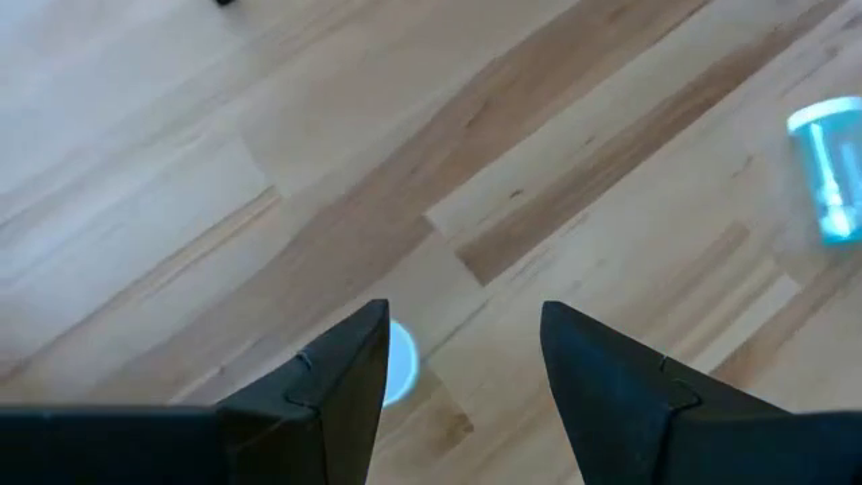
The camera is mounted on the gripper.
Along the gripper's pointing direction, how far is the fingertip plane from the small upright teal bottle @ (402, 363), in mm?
~59 mm

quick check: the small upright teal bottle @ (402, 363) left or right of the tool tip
Left

